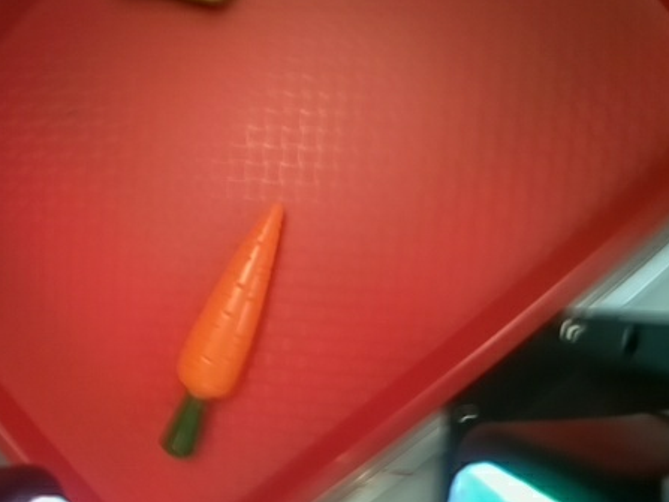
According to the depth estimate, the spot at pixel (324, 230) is 25.3 centimeters from the camera.
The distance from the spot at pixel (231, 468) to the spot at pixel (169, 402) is 4.9 centimeters.
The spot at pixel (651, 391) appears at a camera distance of 24.0 centimeters.
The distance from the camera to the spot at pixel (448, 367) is 24.1 centimeters.
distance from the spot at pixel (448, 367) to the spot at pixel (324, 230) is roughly 9.0 centimeters
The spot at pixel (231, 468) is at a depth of 25.2 centimeters.
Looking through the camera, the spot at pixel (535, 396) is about 24.2 centimeters away.
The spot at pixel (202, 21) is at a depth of 25.3 centimeters.
